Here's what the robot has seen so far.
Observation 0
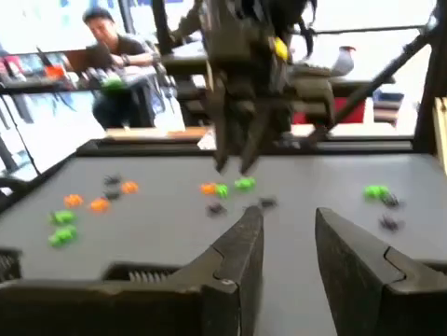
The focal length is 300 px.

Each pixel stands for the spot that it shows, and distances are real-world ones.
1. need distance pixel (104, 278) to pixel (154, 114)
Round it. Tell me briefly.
Just about 2.3 m.
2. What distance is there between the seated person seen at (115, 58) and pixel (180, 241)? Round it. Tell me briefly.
2.4 m or so.
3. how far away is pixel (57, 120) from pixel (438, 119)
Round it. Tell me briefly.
Around 3.8 m, point to point.
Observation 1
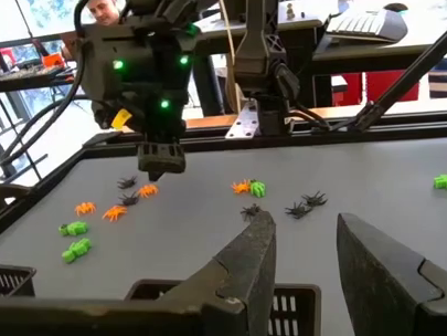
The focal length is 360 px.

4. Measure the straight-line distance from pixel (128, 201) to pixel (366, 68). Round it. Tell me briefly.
Roughly 0.7 m.
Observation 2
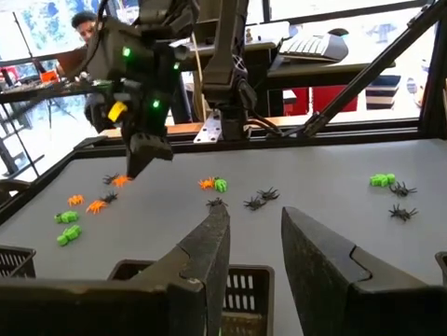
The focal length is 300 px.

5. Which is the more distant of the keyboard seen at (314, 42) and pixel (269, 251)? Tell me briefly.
It's the keyboard seen at (314, 42).
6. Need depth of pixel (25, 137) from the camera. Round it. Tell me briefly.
Estimated at 3.4 m.
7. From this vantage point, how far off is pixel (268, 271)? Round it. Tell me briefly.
The camera is 0.3 m from pixel (268, 271).
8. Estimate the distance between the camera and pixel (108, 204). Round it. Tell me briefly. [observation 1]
I'd estimate 0.6 m.
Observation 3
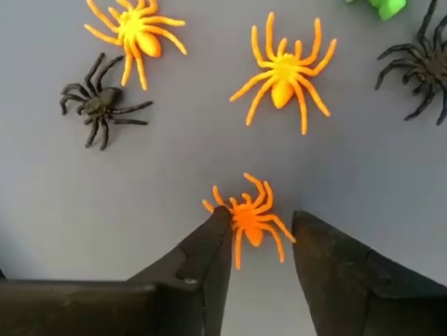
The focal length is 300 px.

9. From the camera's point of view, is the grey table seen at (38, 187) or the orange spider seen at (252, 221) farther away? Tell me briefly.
The grey table is deeper.
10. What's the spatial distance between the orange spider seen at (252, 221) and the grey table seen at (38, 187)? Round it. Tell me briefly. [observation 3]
Around 0.1 m.
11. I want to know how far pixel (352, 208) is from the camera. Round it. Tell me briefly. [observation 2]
About 0.4 m.
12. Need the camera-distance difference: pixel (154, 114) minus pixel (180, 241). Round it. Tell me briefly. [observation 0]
Depth difference is 2.1 m.
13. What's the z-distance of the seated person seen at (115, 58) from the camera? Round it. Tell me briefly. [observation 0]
Estimated at 2.4 m.
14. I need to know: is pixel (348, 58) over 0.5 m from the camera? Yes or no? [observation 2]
yes
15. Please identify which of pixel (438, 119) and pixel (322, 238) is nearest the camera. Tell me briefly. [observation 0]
The nearer one is pixel (322, 238).
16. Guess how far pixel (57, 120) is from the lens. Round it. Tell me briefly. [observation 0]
Approximately 3.5 m.
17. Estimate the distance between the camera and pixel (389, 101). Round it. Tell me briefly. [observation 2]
Estimated at 3.0 m.
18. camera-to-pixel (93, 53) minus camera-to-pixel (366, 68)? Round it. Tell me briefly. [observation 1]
Approximately -0.5 m.
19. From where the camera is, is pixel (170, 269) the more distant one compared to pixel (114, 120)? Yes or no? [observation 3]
no
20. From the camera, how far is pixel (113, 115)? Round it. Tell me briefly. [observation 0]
That's 2.6 m.
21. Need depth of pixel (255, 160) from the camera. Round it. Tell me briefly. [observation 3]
Roughly 0.1 m from the viewpoint.
